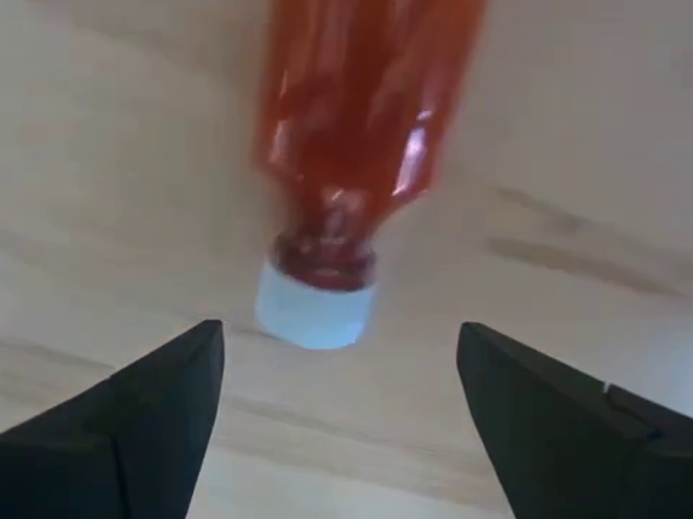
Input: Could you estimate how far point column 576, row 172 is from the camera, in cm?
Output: 13.0
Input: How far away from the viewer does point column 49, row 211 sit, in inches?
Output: 4.4
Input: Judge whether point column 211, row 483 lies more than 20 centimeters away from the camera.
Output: No.
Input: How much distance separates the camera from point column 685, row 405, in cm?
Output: 17.3
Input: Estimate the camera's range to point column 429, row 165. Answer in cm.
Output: 10.8
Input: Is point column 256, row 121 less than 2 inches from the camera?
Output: No.
